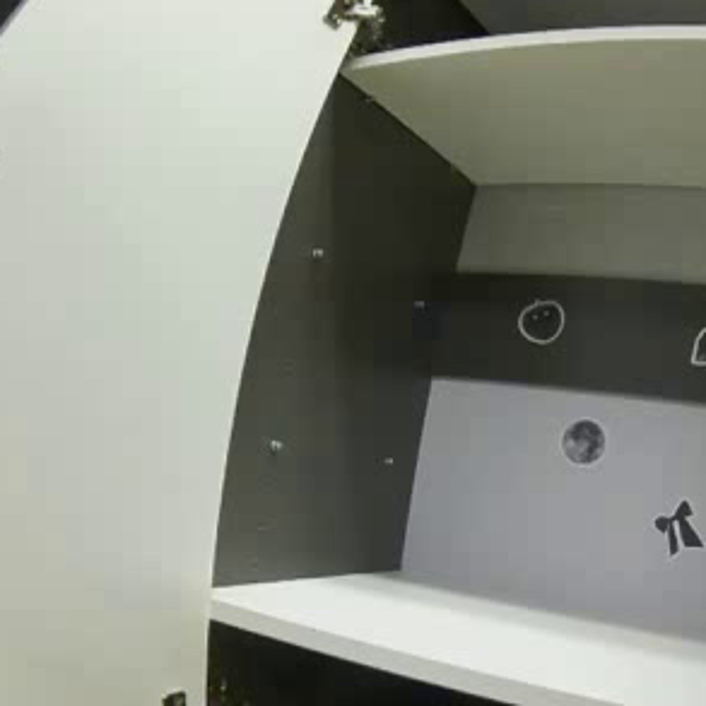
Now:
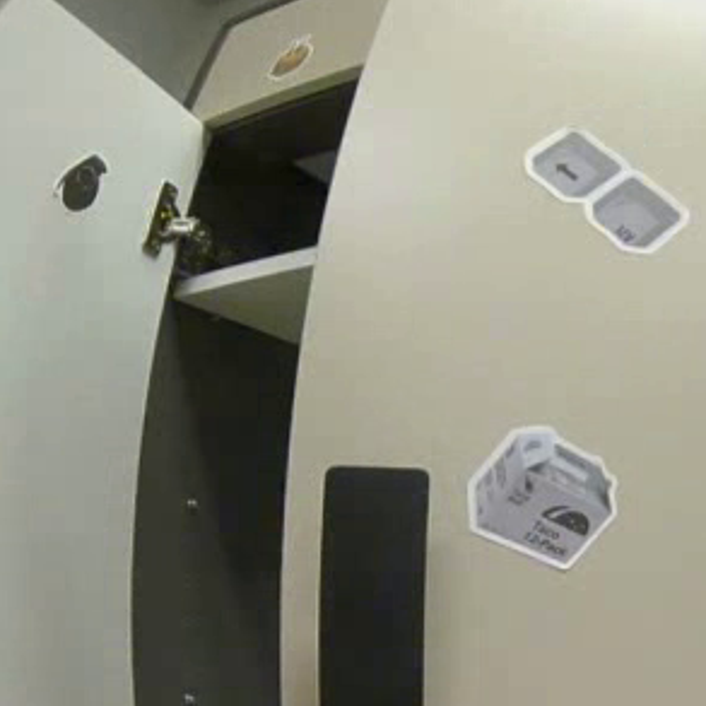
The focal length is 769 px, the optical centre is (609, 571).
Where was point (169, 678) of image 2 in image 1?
[264, 424]
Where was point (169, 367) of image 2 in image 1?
[325, 129]
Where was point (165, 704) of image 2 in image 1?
[254, 451]
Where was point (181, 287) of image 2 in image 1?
[354, 60]
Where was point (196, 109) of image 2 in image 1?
out of view
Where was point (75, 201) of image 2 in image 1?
out of view
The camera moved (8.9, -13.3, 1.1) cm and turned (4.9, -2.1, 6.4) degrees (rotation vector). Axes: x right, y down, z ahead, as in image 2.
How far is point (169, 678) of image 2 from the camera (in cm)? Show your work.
In image 1: (264, 424)
Lens distortion: too large to triangulate
Depth by eye ≈ 48.7 cm
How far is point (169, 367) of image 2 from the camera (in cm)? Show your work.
In image 1: (325, 129)
Lens distortion: too large to triangulate
Depth by eye ≈ 47.0 cm
